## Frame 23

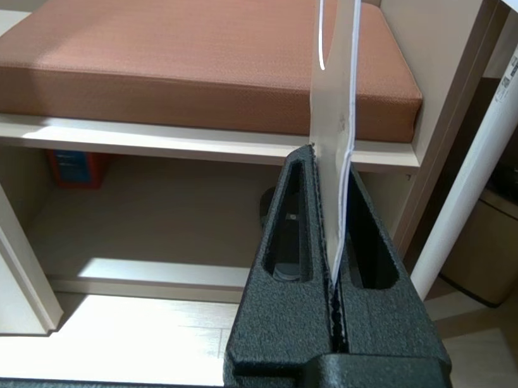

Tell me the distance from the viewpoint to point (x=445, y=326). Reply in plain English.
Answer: Approximately 0.877 meters.
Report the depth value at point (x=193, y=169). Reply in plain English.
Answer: Estimated at 1.098 meters.
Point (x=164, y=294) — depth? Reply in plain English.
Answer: Its depth is about 0.890 meters.
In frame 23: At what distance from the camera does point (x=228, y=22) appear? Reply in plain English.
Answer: Close to 0.758 meters.
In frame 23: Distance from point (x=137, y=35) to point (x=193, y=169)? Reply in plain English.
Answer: Approximately 0.460 meters.
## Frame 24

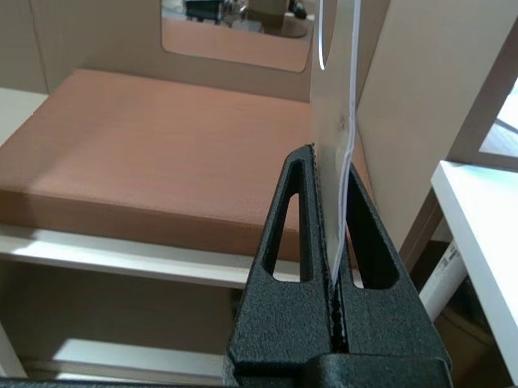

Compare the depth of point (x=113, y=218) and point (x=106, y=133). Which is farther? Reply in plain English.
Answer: Point (x=106, y=133), I'd say.
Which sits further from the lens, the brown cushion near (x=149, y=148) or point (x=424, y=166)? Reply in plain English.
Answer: the brown cushion near (x=149, y=148)
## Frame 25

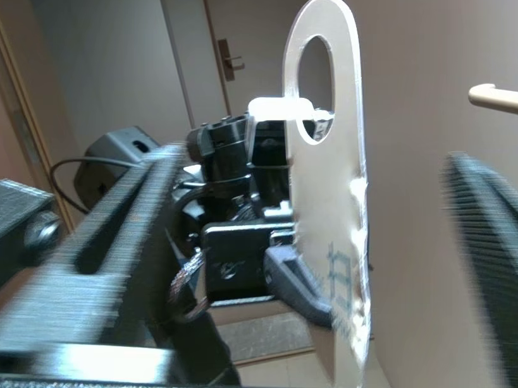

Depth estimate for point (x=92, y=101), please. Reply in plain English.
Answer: Estimated at 2.384 meters.
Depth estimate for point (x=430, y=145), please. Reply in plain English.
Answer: Its depth is about 0.646 meters.
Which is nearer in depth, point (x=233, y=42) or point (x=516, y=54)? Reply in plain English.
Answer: Closer: point (x=516, y=54)
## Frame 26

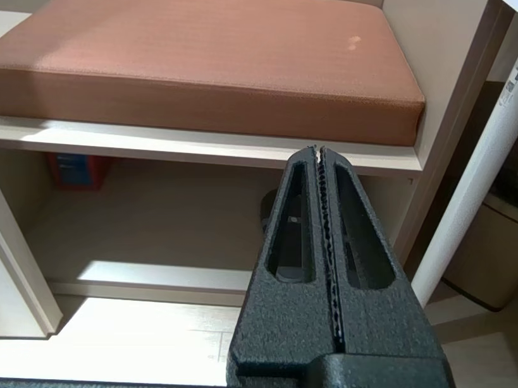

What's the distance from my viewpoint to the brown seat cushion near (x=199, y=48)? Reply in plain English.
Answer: The depth is 0.668 meters.
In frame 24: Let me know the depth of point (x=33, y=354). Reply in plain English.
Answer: Approximately 0.912 meters.
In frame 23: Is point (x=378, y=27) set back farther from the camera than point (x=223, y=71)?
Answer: yes
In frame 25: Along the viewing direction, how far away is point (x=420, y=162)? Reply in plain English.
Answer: 0.703 meters.
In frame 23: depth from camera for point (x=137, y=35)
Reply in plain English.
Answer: I'd estimate 0.684 meters.
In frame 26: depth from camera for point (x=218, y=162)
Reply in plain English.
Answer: Roughly 0.622 meters.
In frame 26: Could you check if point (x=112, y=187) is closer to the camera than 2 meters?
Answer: yes
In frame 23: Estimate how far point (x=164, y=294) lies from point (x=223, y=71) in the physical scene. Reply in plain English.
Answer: Around 0.508 meters, point to point.
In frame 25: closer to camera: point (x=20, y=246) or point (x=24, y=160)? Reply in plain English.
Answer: That's point (x=20, y=246).
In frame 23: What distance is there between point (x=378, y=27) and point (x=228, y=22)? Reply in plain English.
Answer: About 0.294 meters apart.
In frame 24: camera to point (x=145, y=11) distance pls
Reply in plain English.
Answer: About 0.882 meters from the camera.
